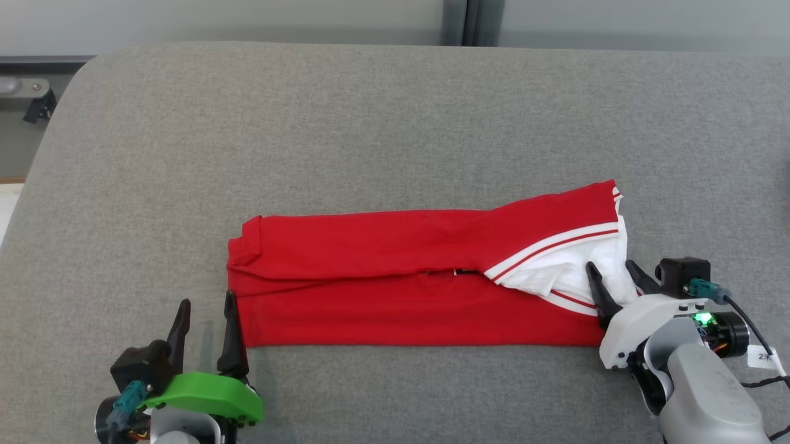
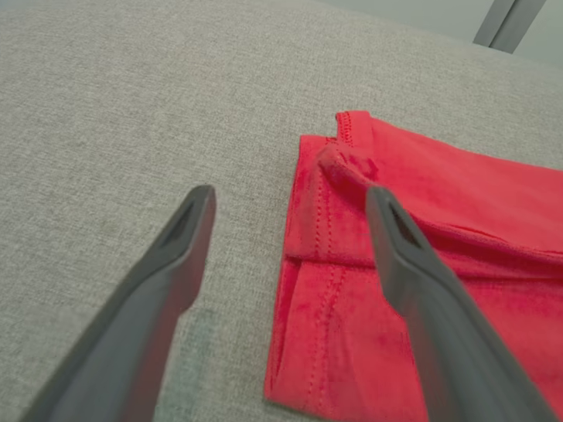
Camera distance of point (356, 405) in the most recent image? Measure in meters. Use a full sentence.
The distance between the lens and point (356, 405) in the most recent image is 0.132 meters.
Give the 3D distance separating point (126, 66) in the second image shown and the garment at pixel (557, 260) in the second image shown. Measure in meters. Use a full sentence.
The distance separating point (126, 66) in the second image shown and the garment at pixel (557, 260) in the second image shown is roughly 0.252 meters.
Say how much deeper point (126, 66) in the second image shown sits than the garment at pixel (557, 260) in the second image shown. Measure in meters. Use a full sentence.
Measured from the camera, point (126, 66) in the second image shown sits behind the garment at pixel (557, 260) in the second image shown by 0.073 meters.
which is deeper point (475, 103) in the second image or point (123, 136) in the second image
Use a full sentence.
In terms of distance to the camera, between point (475, 103) in the second image and point (123, 136) in the second image the larger belongs to point (475, 103) in the second image.
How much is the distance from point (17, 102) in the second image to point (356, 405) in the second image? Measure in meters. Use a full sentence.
Measured point to point, point (17, 102) in the second image and point (356, 405) in the second image are 0.219 meters apart.
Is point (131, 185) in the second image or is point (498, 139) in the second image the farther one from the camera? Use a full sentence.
Of point (131, 185) in the second image and point (498, 139) in the second image, the camera is farther from point (498, 139) in the second image.
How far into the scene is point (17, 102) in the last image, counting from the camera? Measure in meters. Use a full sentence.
The camera is separated from point (17, 102) in the last image by 0.196 meters.
